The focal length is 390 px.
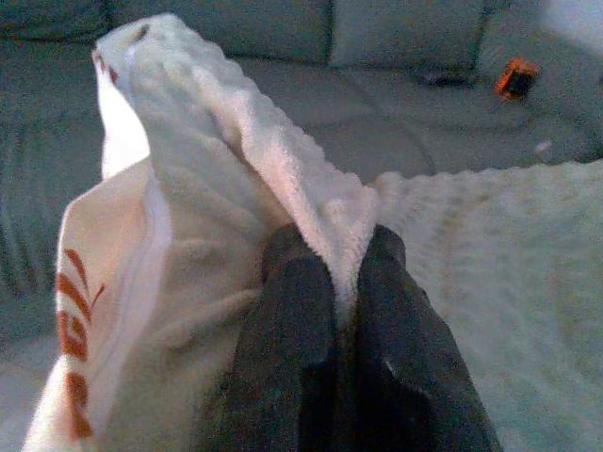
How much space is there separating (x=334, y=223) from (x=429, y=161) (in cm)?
76.1

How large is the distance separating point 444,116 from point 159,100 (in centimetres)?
94.3

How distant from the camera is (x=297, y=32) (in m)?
0.972

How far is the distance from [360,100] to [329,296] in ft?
3.018

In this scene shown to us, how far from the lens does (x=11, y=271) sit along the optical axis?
19.20 inches

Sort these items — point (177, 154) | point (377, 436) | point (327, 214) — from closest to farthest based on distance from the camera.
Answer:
point (377, 436) < point (327, 214) < point (177, 154)

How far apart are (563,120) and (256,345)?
1.248m

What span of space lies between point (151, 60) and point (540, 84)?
127.4 cm

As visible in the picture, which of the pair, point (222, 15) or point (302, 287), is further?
point (222, 15)

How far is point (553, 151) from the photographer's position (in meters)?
0.917

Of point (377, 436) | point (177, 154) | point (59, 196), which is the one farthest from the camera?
point (59, 196)

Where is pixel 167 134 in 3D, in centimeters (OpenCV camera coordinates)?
(-4.2, -2.8, 11.7)

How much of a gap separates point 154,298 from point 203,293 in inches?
0.43

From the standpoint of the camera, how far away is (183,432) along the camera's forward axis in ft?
0.202

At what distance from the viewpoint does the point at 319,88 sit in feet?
3.011

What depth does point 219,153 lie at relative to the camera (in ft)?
0.383

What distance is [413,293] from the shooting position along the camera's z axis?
67 mm

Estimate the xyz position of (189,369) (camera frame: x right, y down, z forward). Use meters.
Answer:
(-0.021, 0.026, 0.069)

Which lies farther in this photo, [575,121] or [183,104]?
[575,121]

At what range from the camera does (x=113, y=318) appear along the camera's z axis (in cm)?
7.1

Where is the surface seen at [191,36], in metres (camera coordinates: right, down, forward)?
(-0.056, -0.095, 0.190)

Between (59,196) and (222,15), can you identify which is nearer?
(59,196)

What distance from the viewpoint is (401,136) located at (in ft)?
2.705
